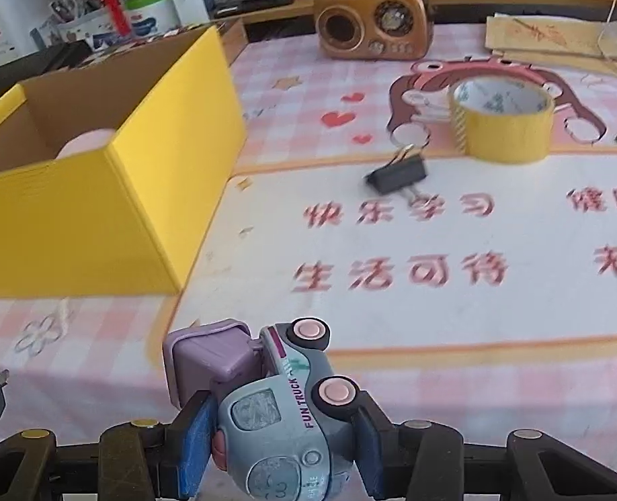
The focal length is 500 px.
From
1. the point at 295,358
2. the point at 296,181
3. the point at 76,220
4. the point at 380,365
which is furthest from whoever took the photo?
the point at 296,181

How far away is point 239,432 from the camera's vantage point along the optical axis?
0.114 metres

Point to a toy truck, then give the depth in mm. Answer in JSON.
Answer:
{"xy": [284, 428], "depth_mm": 114}

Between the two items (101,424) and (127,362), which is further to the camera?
(101,424)

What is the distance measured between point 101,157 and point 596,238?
309 mm

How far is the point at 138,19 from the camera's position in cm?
76.6

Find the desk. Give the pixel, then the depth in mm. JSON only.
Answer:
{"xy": [499, 375], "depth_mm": 240}

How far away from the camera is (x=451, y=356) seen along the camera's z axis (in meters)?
0.255

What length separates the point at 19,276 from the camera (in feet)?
1.108

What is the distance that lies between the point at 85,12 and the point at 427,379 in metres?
0.952

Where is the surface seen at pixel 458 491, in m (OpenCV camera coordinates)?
(0.023, 0.036, 0.068)

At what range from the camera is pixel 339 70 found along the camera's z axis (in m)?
0.563

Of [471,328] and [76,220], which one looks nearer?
[471,328]

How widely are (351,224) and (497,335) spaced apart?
0.437 ft

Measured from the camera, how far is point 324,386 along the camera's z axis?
0.122 metres

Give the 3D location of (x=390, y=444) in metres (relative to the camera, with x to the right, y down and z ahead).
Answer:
(0.017, 0.038, 0.094)

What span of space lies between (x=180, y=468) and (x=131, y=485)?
0.020 metres

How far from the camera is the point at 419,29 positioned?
1.700ft

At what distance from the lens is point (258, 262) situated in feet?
1.107
